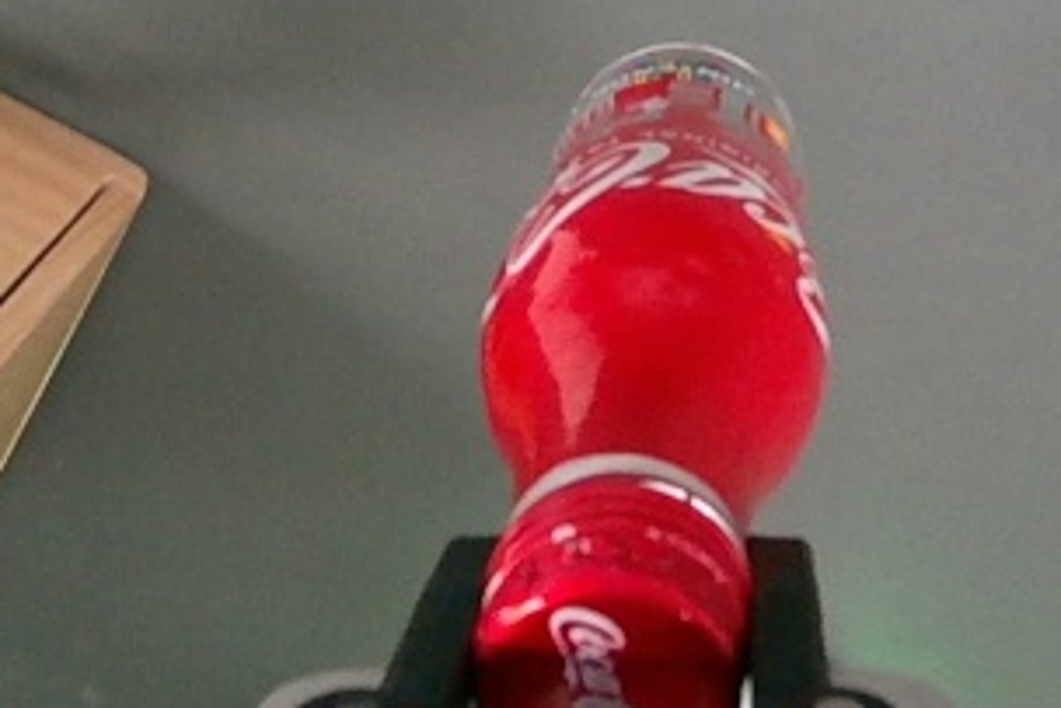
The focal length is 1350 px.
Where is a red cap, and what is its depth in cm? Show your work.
Position in the image: (612, 626)
Edge pixels: (481, 619), (744, 652)
Apparent size = sqrt((744 - 481)^2 + (652 - 619)^2) = 265 px
Real size ≈ 2.4 cm
Depth = focal length * real size / apparent size = 1350 * 2.4 / 265 = 12.2 cm
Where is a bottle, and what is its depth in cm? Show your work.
Position in the image: (657, 343)
Edge pixels: (491, 418), (812, 425)
Apparent size = sqrt((812 - 491)^2 + (425 - 418)^2) = 321 px
Real size ≈ 4.2 cm
Depth = focal length * real size / apparent size = 1350 * 4.2 / 321 = 17.7 cm
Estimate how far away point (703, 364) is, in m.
0.163
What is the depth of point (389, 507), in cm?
69.3
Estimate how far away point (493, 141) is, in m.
0.594
